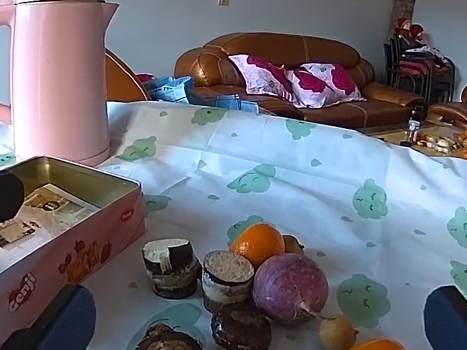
<question>In this image, is the purple fruit at [291, 289] narrower than 93 mm? True or false?</question>
<answer>True.</answer>
<question>How far back from the lens is the small brown fruit at [338, 334] in mm? Use a full sentence.</question>
<answer>The range from the camera to the small brown fruit at [338, 334] is 237 mm.</answer>
<question>Could you estimate how far the purple fruit at [291, 289] is from the camera in mm? Use a full sentence.</question>
<answer>The depth of the purple fruit at [291, 289] is 248 mm.</answer>
